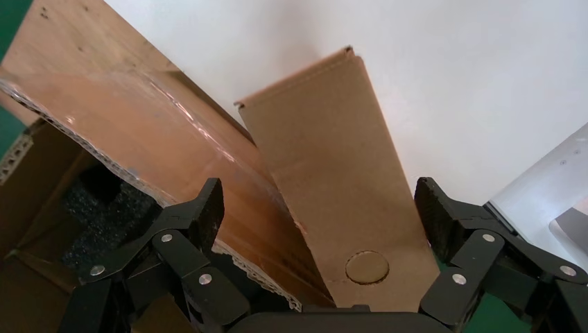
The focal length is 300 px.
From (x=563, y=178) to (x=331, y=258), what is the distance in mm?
403

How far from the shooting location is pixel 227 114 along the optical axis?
0.325m

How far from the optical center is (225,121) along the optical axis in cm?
32.2

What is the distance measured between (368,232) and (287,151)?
0.054 m

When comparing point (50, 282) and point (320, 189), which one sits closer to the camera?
point (320, 189)

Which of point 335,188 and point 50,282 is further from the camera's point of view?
point 50,282

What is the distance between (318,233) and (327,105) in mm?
58

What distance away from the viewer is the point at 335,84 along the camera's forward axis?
11.2 cm

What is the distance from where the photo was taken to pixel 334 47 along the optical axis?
303 mm

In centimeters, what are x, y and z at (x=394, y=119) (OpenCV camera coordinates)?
(10.9, -5.6, 33.1)

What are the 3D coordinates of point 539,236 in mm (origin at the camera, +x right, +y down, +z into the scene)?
(338, 91, 411)

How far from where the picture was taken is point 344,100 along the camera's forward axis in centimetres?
11.5

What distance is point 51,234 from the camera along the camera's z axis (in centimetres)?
37.3

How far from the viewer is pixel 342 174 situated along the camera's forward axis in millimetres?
127

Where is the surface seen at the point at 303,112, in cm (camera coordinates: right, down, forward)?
(0.3, -2.2, 11.6)

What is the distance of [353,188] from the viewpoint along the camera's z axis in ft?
0.427

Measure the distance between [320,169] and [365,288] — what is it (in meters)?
0.068

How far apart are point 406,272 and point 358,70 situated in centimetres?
10.0

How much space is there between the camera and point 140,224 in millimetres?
341

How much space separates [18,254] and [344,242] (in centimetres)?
42.4

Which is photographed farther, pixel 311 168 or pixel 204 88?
pixel 204 88
